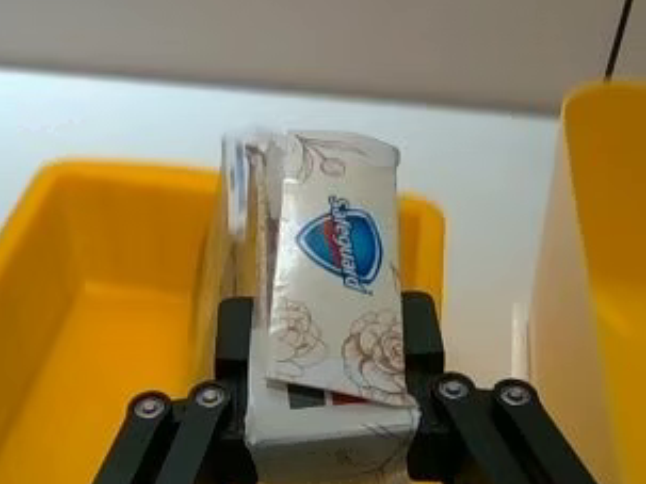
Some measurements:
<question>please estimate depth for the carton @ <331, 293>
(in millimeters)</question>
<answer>Its depth is about 148 mm.</answer>
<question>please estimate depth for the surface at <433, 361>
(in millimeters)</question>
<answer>Its depth is about 157 mm.</answer>
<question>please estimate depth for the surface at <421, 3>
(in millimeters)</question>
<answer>Its depth is about 511 mm.</answer>
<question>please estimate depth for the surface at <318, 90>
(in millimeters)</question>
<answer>Its depth is about 559 mm.</answer>
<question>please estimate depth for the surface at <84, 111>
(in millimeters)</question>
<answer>Its depth is about 519 mm.</answer>
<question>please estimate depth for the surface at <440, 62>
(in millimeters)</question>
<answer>Its depth is about 539 mm.</answer>
